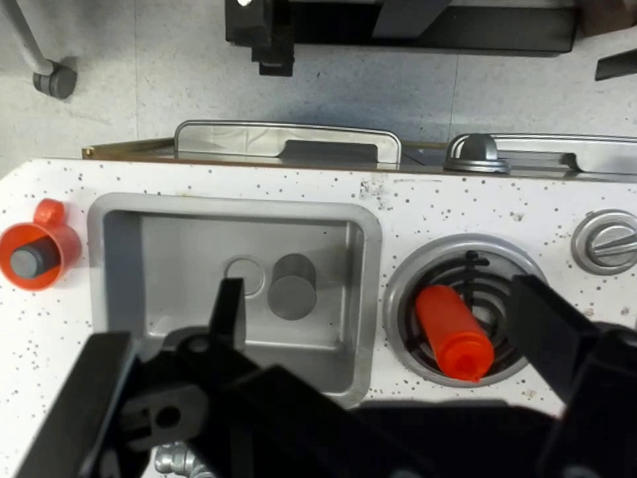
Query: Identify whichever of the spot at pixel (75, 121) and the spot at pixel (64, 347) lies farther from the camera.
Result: the spot at pixel (75, 121)
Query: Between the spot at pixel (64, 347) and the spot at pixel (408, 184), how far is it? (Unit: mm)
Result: approximately 346 mm
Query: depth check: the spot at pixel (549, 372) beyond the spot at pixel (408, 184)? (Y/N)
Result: N
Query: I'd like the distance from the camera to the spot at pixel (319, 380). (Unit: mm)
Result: approximately 453 mm
